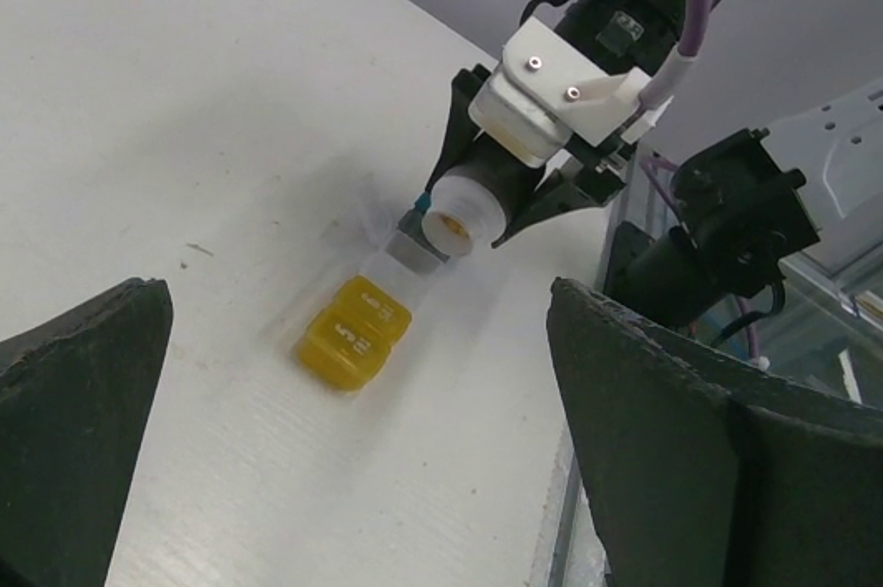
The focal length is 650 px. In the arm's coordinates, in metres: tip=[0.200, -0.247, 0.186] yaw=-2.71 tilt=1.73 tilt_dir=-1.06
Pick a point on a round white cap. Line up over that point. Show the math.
Round white cap: at (465, 216)
Spot straight below the gripper: (180, 563)
Gap right in the image ≈ 0.108 m
Gap up in the image ≈ 0.182 m
Image right, in the arm's axes = (cos(yaw), sin(yaw)) = (cos(-2.71), sin(-2.71)) = (-0.908, -0.418)
Image up, in the arm's axes = (-sin(yaw), cos(yaw)) = (0.418, -0.908)
Move = gap right · image right + gap up · image up = 0.108 · (-0.908, -0.418) + 0.182 · (0.418, -0.908) = (-0.022, -0.210) m
Goal = tip + move = (0.200, -0.247) + (-0.022, -0.210) = (0.178, -0.457) m
Length of the move = √((-0.022)² + (-0.210)²) = 0.211 m
Lined up before the move (within 0.02 m)? 0.211 ≥ 0.02, so no
